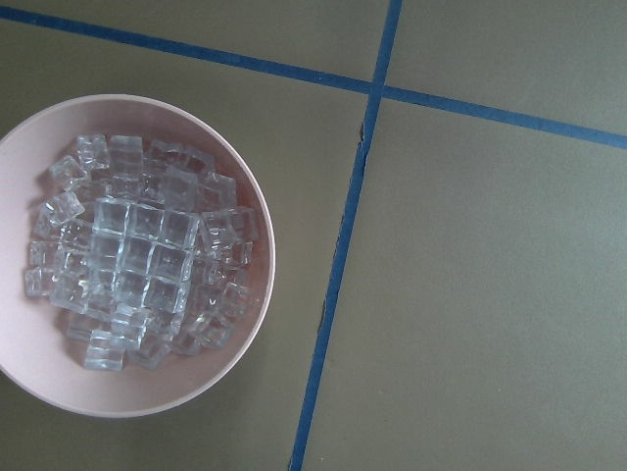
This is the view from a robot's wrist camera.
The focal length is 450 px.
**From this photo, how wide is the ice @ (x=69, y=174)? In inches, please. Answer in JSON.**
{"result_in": 0.9}

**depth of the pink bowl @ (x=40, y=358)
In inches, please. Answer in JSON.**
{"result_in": 12.3}

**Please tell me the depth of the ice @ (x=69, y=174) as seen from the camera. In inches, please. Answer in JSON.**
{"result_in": 12.9}

